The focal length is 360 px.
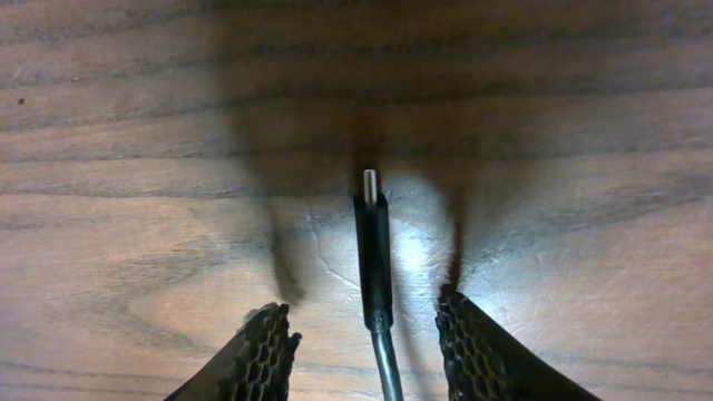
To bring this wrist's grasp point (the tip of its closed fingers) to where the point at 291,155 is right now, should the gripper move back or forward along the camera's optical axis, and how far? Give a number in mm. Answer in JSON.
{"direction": "back", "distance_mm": 19}

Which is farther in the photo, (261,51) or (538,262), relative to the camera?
(538,262)

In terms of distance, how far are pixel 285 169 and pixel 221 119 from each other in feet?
0.053

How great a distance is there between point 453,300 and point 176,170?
0.236ft

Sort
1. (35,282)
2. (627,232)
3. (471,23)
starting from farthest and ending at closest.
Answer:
1. (35,282)
2. (627,232)
3. (471,23)

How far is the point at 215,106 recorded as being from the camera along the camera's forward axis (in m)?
0.070

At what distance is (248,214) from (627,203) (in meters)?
0.083

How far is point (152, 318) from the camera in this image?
0.115 m

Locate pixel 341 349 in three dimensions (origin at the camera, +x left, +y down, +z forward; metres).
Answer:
(0.004, 0.048, 0.116)

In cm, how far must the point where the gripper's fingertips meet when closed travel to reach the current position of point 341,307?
1.0

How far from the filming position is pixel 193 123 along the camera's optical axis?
7.3cm

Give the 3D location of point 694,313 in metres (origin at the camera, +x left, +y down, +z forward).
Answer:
(-0.088, 0.030, 0.093)

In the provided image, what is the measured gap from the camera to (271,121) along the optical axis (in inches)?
2.82

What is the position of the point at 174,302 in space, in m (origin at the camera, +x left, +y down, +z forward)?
(0.054, 0.031, 0.109)

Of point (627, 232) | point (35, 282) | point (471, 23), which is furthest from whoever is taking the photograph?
point (35, 282)

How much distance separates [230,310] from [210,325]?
0.012m

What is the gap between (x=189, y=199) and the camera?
0.277ft

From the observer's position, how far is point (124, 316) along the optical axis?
11.6 centimetres

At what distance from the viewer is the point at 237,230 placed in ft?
0.291

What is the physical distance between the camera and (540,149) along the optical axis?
0.229 ft

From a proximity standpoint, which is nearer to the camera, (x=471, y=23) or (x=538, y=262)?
(x=471, y=23)

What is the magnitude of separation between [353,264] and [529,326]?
5.4 centimetres

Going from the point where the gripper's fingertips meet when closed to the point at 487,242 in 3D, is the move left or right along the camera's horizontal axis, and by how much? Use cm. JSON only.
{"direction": "right", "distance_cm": 3.2}

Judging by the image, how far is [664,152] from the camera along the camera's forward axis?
6.8cm

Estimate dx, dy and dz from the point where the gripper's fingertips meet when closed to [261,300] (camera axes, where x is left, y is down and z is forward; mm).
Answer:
(26, -5, 10)

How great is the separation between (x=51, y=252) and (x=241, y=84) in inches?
3.15

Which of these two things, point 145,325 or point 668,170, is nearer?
point 668,170
